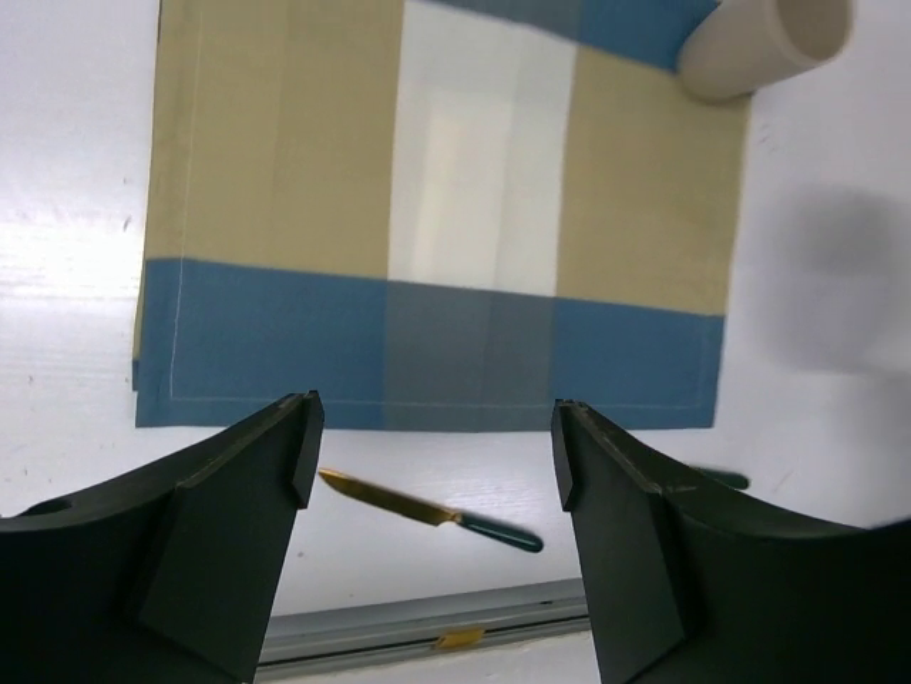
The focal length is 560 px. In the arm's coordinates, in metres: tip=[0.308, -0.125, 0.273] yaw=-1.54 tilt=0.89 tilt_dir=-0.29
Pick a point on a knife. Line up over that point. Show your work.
Knife: pixel (432, 513)
Where the gripper would land: (316, 350)
Error right in the image: about 0.087 m
Error up in the image: about -0.128 m
Image right, in the arm's axes = (cos(yaw), sin(yaw)) = (cos(-1.54), sin(-1.54)) = (0.031, -1.000)
Image up, in the arm's axes = (-sin(yaw), cos(yaw)) = (1.000, 0.031)
Move = error right * image right + error up * image up = 0.087 * (0.031, -1.000) + (-0.128) * (1.000, 0.031) = (-0.125, -0.091) m
Goal = tip + move = (0.308, -0.125) + (-0.125, -0.091) = (0.183, -0.216) m
Distance to move = sqrt((-0.125)^2 + (-0.091)^2) = 0.155 m
Lined up already (within 0.02 m)? 0.155 >= 0.02, so no
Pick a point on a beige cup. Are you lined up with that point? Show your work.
Beige cup: pixel (755, 43)
Where the gripper would land: (316, 350)
Error right in the image: about 0.290 m
Error up in the image: about 0.217 m
Image right, in the arm's axes = (cos(yaw), sin(yaw)) = (cos(-1.54), sin(-1.54)) = (0.031, -1.000)
Image up, in the arm's axes = (-sin(yaw), cos(yaw)) = (1.000, 0.031)
Move = error right * image right + error up * image up = 0.290 * (0.031, -1.000) + 0.217 * (1.000, 0.031) = (0.226, -0.283) m
Goal = tip + move = (0.308, -0.125) + (0.226, -0.283) = (0.534, -0.408) m
Distance to move = sqrt(0.226^2 + (-0.283)^2) = 0.362 m
Lined up (within 0.02 m)? 0.362 >= 0.02, so no
